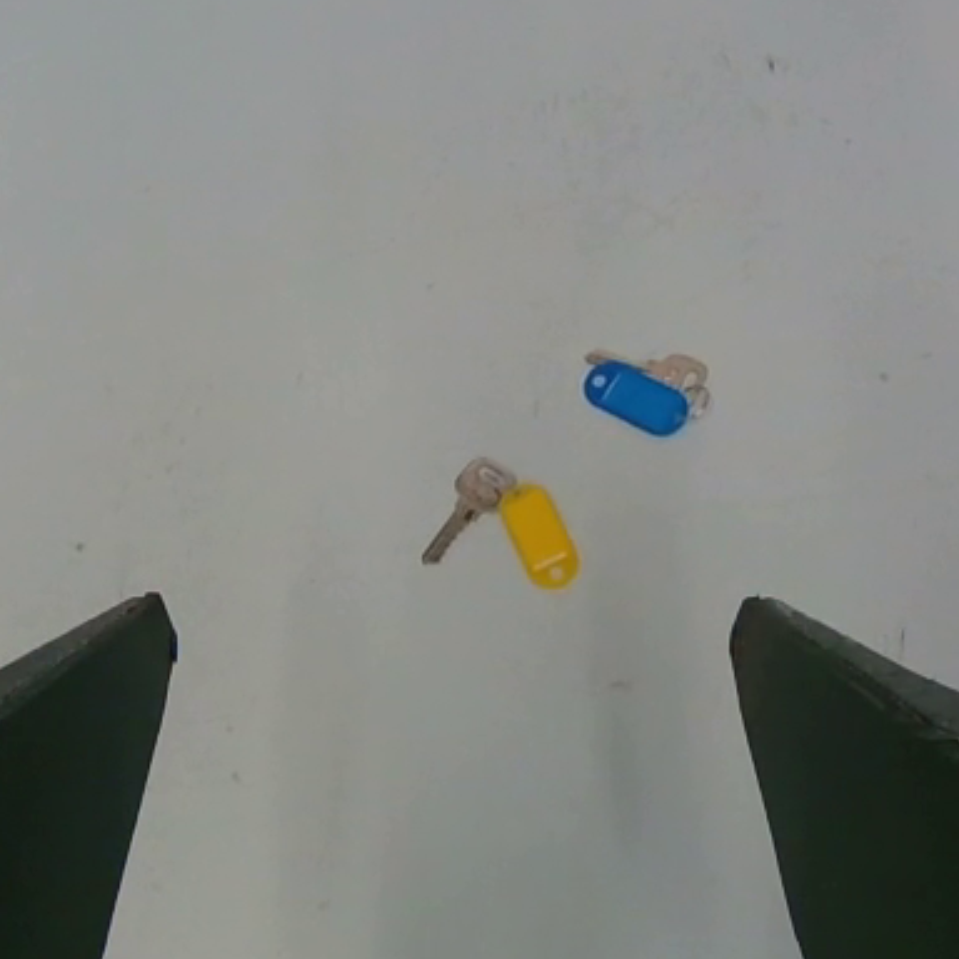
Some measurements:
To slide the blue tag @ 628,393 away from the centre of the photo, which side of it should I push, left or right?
left

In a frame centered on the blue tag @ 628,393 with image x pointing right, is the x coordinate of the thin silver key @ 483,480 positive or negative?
negative

